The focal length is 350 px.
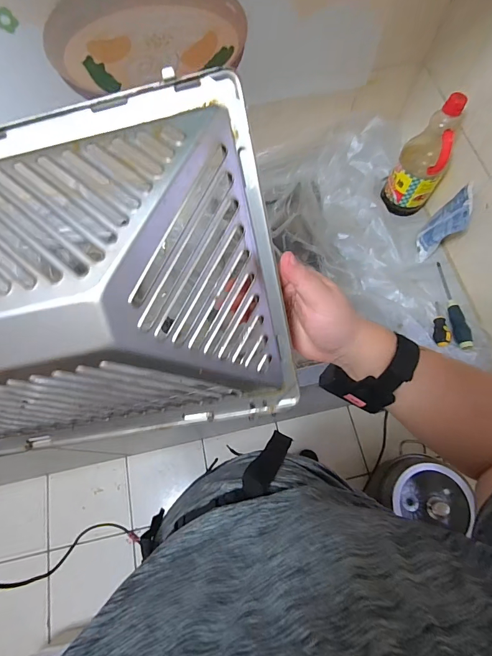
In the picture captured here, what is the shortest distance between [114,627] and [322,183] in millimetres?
876

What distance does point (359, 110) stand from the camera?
836mm

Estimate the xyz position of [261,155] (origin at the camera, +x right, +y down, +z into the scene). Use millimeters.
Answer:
(36, -399, 815)

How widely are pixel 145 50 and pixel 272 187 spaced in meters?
0.364

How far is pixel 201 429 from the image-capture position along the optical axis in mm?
1404

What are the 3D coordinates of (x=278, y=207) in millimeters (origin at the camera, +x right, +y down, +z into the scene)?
(73, -272, 798)

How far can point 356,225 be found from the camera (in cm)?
81.5

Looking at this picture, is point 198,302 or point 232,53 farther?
point 232,53

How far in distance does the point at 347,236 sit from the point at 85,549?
4.770 feet

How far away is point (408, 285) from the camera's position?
0.784 meters

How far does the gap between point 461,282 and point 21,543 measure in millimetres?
1585

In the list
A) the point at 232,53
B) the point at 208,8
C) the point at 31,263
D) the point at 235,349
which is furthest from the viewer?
the point at 232,53

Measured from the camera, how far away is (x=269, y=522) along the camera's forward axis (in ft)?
1.136

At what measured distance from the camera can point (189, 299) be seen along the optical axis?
0.281 metres

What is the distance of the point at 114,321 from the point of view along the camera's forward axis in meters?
0.260

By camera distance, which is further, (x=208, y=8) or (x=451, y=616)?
(x=208, y=8)

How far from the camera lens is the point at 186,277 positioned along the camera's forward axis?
0.276m

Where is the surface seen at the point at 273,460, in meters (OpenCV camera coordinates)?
(0.036, 0.171, 0.458)

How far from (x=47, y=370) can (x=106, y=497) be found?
1271 mm

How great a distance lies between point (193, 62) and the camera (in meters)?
0.672

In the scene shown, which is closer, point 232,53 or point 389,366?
point 389,366

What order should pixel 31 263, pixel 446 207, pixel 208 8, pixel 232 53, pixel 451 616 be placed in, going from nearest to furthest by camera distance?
1. pixel 451 616
2. pixel 31 263
3. pixel 208 8
4. pixel 232 53
5. pixel 446 207

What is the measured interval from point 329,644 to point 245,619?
0.066 m
